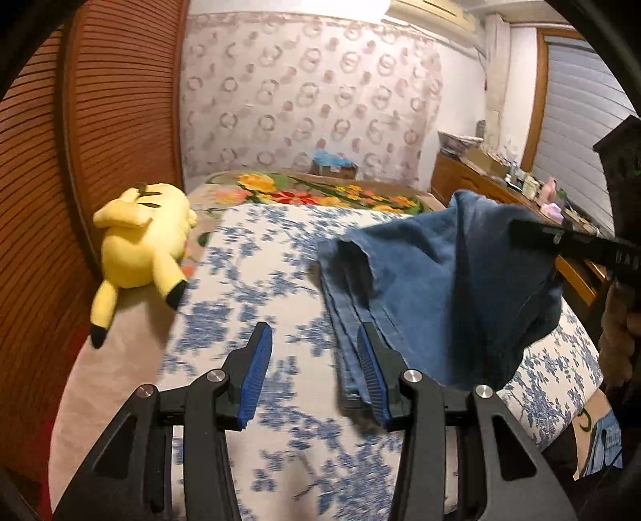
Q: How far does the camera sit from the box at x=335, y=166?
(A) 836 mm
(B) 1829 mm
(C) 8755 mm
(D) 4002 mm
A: B
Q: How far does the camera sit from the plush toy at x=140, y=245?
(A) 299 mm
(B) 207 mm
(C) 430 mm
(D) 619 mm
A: C
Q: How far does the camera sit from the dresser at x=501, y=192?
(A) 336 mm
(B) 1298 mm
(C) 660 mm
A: B
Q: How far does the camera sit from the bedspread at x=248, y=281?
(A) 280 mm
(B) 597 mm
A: A
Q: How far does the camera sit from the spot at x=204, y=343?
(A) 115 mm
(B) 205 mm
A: B
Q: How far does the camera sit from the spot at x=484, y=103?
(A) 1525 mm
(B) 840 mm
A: A
